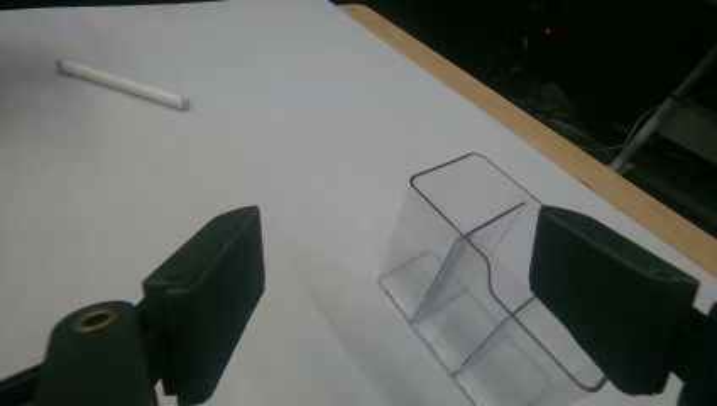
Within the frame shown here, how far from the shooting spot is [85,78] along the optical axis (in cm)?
38.2

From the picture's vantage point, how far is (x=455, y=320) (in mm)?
208

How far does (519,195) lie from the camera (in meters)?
0.217

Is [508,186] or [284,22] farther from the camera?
[284,22]

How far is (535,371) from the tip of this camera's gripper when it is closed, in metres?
0.120

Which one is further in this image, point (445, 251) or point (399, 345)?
point (399, 345)

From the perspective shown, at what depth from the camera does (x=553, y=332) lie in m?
0.270

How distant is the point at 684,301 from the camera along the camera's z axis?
2.48 inches

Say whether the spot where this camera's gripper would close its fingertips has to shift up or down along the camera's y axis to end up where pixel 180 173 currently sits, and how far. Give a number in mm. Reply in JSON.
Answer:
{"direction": "up", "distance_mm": 32}

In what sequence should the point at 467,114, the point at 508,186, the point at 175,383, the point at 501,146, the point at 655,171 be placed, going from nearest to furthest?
the point at 175,383
the point at 508,186
the point at 501,146
the point at 467,114
the point at 655,171

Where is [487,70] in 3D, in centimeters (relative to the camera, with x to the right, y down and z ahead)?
(66.2, -67.5, 186.7)

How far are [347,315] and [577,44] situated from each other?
2.088m

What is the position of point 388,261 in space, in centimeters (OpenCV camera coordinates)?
(2.1, 4.0, 25.3)

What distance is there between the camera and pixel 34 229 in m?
0.257

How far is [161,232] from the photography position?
0.894 feet

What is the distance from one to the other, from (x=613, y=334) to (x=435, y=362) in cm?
18.6

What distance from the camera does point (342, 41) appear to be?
21.95 inches

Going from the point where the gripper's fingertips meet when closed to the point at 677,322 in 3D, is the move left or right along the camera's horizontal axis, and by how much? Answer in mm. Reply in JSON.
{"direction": "right", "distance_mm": 47}

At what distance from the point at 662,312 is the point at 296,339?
0.674ft

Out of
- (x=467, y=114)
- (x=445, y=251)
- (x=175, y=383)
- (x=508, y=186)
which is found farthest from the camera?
(x=467, y=114)

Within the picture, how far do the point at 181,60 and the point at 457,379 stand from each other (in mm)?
451

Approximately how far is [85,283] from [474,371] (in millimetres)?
250

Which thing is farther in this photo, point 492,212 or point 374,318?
point 374,318

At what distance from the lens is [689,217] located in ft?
5.220

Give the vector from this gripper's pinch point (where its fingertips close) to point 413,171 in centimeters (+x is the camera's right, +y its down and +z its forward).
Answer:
(4.7, -3.8, 25.9)

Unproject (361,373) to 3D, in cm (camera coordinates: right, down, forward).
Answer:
(0.2, 10.6, 22.7)

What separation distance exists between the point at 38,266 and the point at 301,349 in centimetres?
18.2
